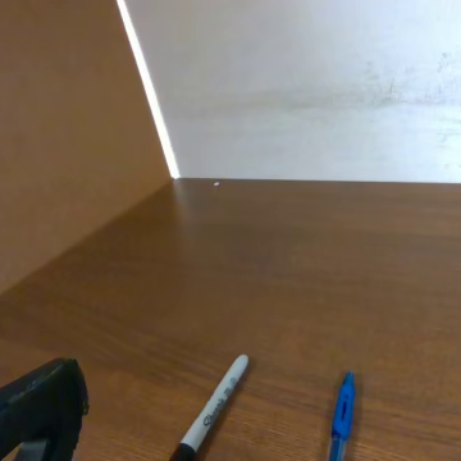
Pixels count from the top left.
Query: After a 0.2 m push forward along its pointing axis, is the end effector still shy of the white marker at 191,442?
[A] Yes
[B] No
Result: B
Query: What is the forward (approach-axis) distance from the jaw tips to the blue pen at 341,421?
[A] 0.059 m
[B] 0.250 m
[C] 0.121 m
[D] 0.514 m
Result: C
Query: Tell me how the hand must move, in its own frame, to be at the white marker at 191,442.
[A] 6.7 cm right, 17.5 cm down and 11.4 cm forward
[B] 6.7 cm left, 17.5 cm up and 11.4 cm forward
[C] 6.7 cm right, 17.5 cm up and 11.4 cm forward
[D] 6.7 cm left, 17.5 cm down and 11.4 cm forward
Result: D
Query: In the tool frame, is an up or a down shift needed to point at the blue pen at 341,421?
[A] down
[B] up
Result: A
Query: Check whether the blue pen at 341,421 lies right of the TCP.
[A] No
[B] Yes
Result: B
